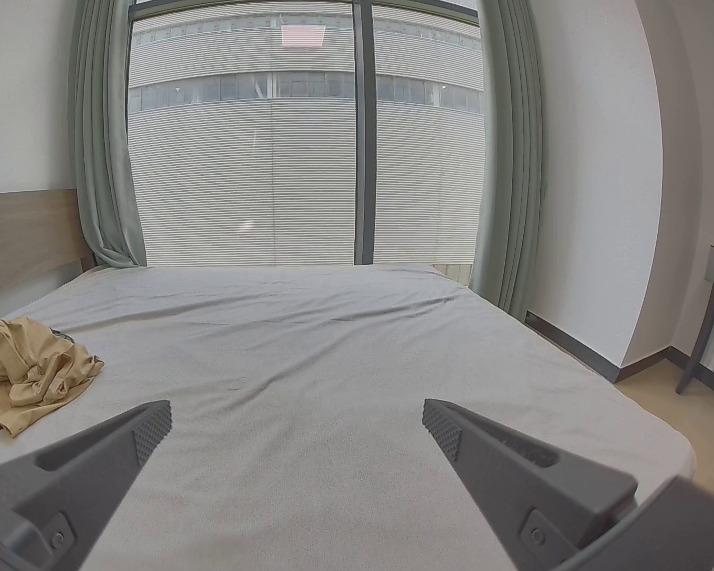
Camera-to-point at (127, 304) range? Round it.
0.8 m.

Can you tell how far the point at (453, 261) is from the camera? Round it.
Looks like 1.7 m.

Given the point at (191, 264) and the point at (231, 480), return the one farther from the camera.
The more distant is the point at (191, 264).

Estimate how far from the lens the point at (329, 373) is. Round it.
0.6 m.

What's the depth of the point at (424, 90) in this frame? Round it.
It's 1.3 m away.

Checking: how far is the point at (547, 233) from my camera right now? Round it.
I'd estimate 1.5 m.

